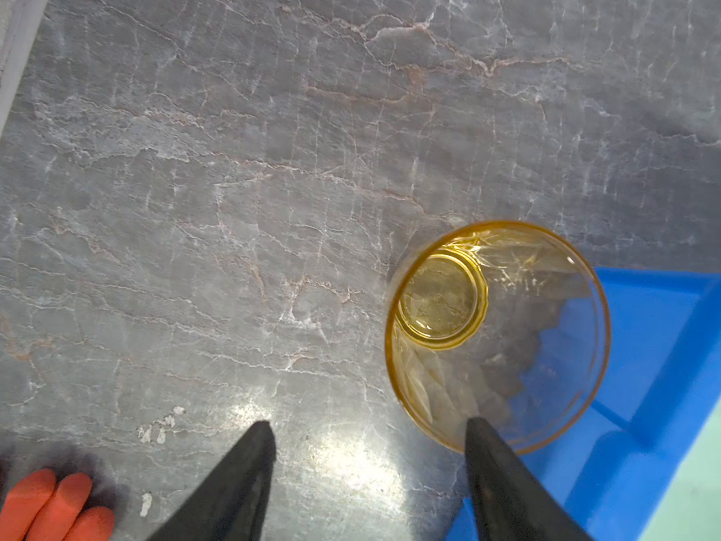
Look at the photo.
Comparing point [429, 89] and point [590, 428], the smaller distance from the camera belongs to point [590, 428].
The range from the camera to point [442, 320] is 201 millimetres.
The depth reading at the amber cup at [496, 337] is 198 millimetres.
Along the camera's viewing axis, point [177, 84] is 190 millimetres out.
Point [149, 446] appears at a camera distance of 211 millimetres.
